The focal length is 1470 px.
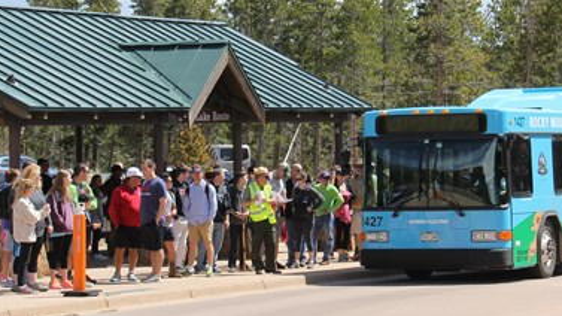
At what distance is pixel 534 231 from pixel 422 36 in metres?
51.3

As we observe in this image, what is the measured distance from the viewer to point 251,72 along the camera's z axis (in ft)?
105

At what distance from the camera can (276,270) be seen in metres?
25.8

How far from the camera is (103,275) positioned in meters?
25.4

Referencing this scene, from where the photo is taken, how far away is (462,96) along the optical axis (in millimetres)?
73772

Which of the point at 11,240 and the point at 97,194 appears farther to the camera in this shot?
the point at 97,194

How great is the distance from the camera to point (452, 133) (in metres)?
24.0

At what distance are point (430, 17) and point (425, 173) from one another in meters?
46.6

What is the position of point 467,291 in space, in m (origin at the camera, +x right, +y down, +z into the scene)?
(2.86, 2.05, 22.45)

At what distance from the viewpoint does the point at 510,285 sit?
77.1ft

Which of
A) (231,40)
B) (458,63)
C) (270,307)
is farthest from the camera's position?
(458,63)

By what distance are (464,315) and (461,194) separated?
566 centimetres

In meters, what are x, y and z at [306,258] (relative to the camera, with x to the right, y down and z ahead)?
(0.51, 2.04, 29.68)

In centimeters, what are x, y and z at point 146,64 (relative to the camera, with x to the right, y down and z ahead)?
(-265, -184, 2916)

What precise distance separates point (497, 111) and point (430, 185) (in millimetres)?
1642

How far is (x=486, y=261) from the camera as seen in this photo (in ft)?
76.8

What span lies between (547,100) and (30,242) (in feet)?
33.4

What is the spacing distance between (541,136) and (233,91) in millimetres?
7185

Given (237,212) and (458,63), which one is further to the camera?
(458,63)

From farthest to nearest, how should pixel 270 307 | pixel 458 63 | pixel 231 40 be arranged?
pixel 458 63, pixel 231 40, pixel 270 307

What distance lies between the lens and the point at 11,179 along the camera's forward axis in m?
22.6

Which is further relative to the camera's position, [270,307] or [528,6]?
[528,6]

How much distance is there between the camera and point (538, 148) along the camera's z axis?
972 inches
